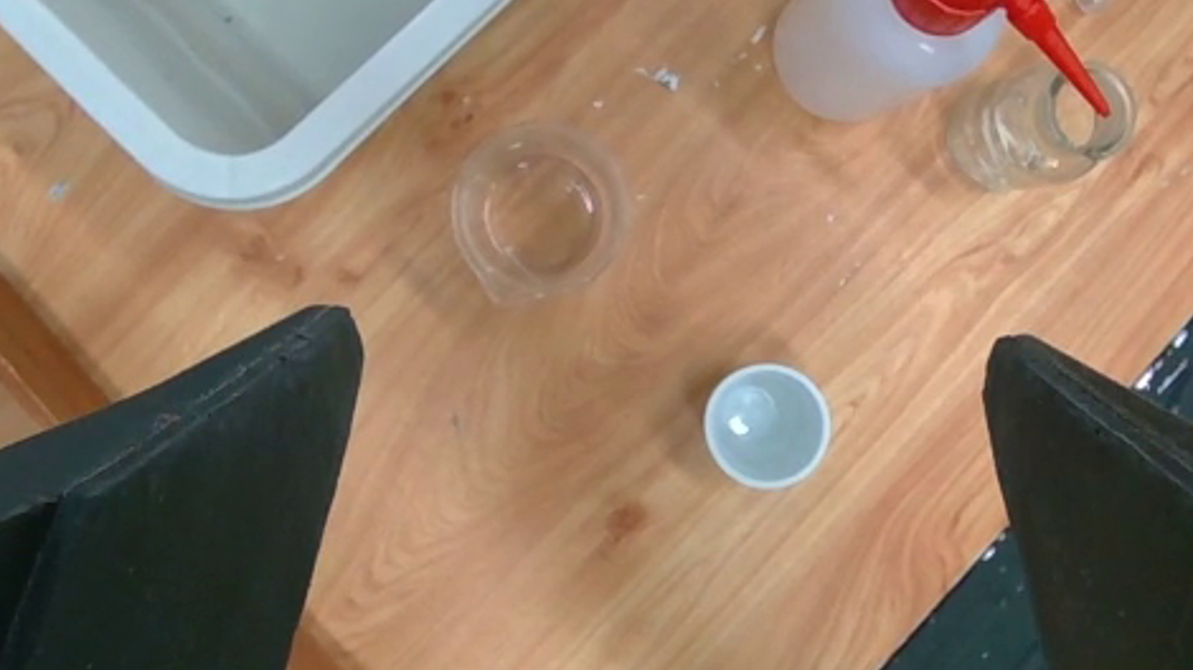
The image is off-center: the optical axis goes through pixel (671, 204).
What is the position of the tiny white cup in centimetres, measured from the camera along the axes x forward, y right, z up? [40.7, 3.6, -7.8]
Write the position of the small flask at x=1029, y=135 relative to the camera as x, y, z, in centimetres, using the axes x forward, y right, z up. [38.9, 12.7, 2.4]
pos of the squeeze bottle relative to cam, x forward, y right, z up, in centimetres [33.5, 6.6, 5.3]
